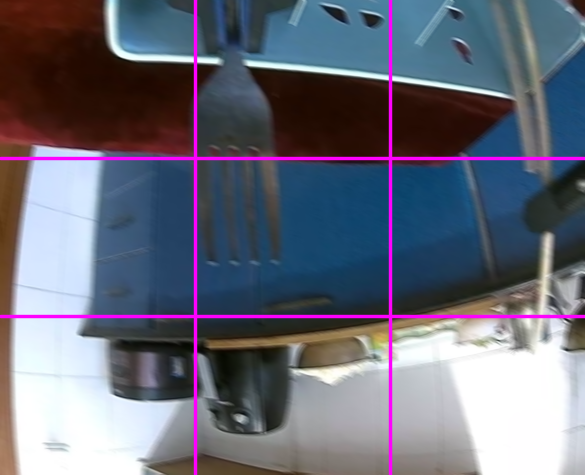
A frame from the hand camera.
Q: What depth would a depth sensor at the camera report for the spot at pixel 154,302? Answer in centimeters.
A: roughly 104.2cm
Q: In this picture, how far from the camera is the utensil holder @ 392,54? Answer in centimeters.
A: roughly 14.7cm
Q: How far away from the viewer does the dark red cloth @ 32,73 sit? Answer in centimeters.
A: roughly 23.5cm
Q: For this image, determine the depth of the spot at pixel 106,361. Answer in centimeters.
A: roughly 127.2cm
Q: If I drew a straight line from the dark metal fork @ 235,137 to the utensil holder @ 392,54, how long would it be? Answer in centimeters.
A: roughly 8.1cm
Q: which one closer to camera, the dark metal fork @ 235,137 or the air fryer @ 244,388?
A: the dark metal fork
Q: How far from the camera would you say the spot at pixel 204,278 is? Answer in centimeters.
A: roughly 94.0cm
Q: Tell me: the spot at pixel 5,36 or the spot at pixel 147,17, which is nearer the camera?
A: the spot at pixel 147,17
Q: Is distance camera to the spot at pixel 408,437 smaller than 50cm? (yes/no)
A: no
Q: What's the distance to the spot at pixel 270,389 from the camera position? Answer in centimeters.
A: roughly 107.9cm
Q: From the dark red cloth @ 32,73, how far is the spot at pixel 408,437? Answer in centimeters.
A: roughly 124.3cm
